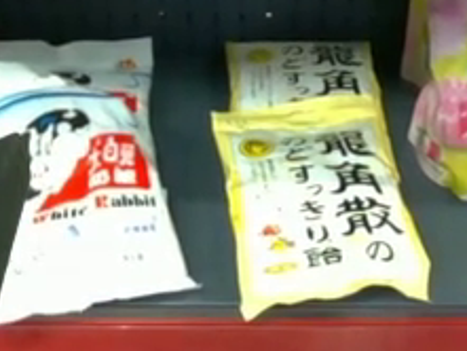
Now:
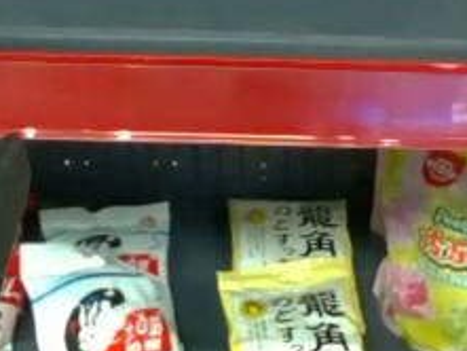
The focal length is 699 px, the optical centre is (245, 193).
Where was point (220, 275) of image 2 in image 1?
[215, 116]
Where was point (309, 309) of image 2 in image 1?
[329, 148]
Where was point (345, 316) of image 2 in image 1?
[375, 156]
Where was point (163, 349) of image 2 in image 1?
[139, 184]
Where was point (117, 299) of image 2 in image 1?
[79, 121]
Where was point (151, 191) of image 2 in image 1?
[129, 30]
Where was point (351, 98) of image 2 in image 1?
out of view
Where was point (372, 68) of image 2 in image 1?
out of view
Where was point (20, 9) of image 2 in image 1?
out of view
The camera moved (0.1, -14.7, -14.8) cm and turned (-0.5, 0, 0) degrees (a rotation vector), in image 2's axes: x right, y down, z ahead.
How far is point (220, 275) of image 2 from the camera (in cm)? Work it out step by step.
In image 1: (215, 116)
Lens distortion: small
Without the rotation = (215, 116) rotated by (0.5, 0, 0) degrees = (215, 110)
Parallax in y = 110 - 275 = -165 px
Pixels from centre = 110 - 193 = -83 px
Depth = (focal length × move down - pixels from centre × move ahead) / parallax = (699 × (-14.7) - (-83) × (-14.8)) / (-165) = (-10275.3 - 1228.4) / (-165) = -11503.7 / (-165) = 69.7 cm
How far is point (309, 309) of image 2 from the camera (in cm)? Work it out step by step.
In image 1: (329, 148)
Lens distortion: small
Without the rotation = (329, 148) rotated by (0.5, 0, 0) degrees = (329, 142)
Parallax in y = 142 - 309 = -167 px
Pixels from centre = 142 - 193 = -51 px
Depth = (focal length × move down - pixels from centre × move ahead) / parallax = (699 × (-14.7) - (-51) × (-14.8)) / (-167) = (-10275.3 - 754.8) / (-167) = -11030.1 / (-167) = 66.0 cm
